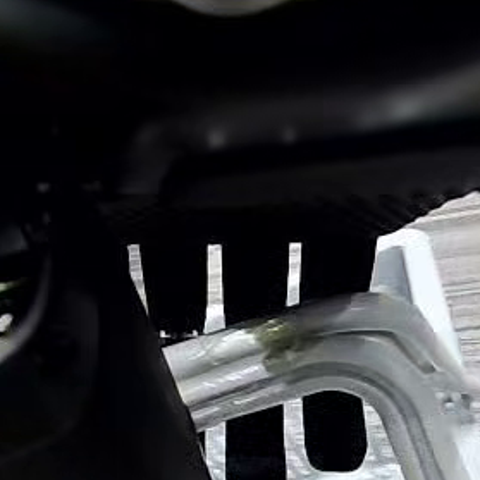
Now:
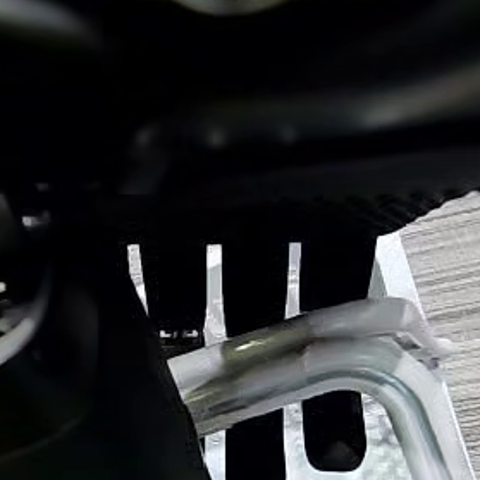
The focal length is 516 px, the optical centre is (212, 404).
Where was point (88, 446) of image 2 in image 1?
on the gripper
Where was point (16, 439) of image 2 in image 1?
on the gripper
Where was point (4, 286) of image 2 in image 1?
on the gripper
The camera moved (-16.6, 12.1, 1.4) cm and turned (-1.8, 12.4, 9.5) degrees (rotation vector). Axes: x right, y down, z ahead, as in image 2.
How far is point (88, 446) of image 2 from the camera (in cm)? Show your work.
Match in image 1: it moves with the camera, so can't triangulate
Estimated depth ~ 6.0 cm
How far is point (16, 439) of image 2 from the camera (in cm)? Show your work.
Match in image 1: it moves with the camera, so can't triangulate
Estimated depth ~ 5.6 cm
